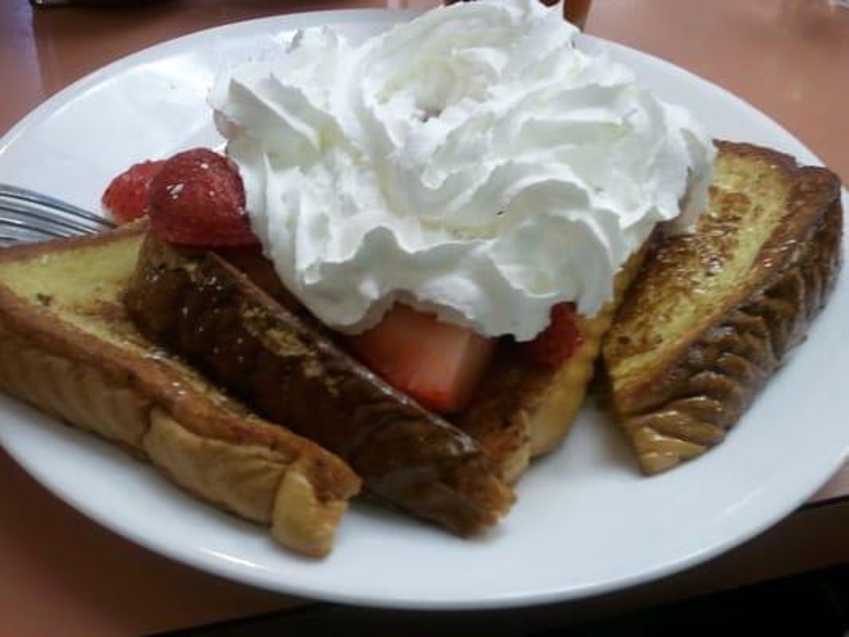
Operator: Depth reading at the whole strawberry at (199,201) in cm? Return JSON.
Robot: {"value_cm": 44.2}
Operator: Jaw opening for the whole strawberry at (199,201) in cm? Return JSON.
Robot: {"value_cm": 3.1}
